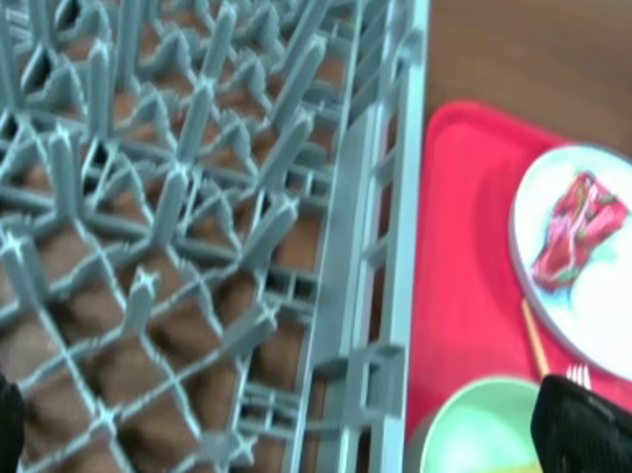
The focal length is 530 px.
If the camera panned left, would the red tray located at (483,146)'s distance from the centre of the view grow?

yes

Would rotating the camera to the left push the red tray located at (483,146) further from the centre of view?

yes

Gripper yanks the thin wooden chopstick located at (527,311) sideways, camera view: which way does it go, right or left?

left

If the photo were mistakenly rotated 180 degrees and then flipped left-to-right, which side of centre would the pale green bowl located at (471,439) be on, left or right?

right

